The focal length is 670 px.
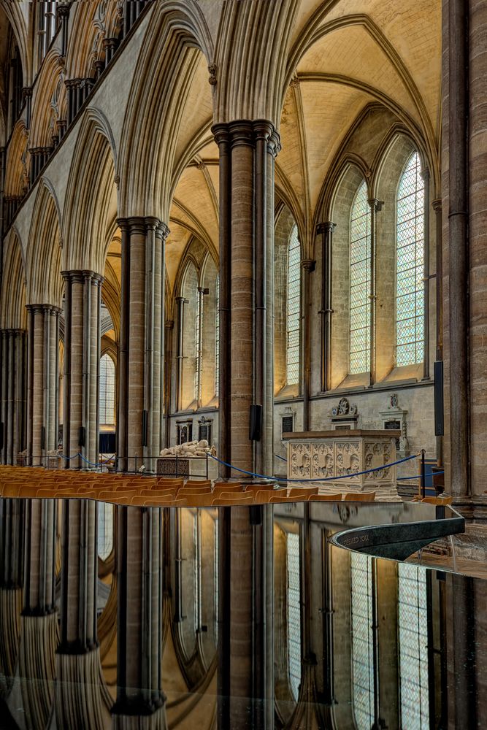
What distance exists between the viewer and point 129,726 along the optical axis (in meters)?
1.56

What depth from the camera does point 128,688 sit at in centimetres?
182

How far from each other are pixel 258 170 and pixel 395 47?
20.9 ft

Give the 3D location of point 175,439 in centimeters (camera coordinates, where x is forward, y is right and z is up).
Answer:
(3066, -312, -344)

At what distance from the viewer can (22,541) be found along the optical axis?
4.77 m

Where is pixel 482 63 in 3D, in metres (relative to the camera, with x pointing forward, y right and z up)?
(5.85, 2.10, 2.65)

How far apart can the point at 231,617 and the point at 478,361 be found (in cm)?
385

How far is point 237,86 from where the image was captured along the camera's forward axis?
12.4 meters

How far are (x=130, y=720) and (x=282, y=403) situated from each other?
20940 mm

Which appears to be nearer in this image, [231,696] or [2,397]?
[231,696]

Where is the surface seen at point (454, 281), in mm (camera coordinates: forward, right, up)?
(5891, 1866, 739)

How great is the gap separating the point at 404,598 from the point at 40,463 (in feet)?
80.9

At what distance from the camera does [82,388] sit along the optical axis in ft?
71.4

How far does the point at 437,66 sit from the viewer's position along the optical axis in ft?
51.6

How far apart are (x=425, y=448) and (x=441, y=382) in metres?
10.8

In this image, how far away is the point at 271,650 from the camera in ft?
7.20

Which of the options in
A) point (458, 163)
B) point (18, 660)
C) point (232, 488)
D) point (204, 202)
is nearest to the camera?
point (18, 660)

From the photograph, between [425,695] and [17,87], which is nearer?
[425,695]

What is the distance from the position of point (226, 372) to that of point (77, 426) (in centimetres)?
1078

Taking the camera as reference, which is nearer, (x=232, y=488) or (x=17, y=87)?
(x=232, y=488)

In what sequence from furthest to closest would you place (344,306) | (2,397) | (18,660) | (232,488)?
1. (2,397)
2. (344,306)
3. (232,488)
4. (18,660)

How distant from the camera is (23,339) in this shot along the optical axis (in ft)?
105

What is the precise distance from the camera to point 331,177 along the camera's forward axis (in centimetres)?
2091
